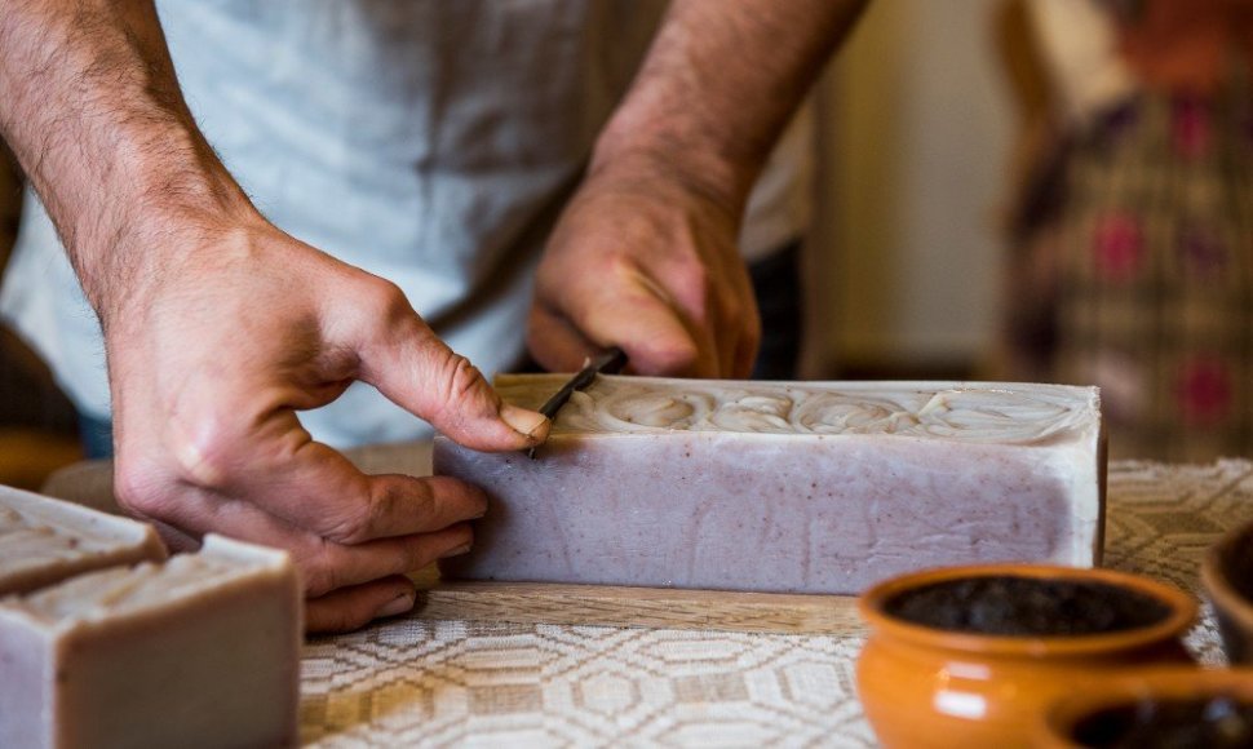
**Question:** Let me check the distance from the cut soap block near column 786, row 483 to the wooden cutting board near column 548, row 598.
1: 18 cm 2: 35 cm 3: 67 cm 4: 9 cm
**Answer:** 4

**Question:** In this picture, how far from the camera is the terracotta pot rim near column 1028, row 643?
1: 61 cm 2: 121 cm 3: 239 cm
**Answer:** 1

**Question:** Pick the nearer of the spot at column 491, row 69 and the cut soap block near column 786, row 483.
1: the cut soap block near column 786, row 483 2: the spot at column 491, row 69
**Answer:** 1

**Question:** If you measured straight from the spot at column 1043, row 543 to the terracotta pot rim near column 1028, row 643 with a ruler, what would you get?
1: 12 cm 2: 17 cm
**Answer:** 2

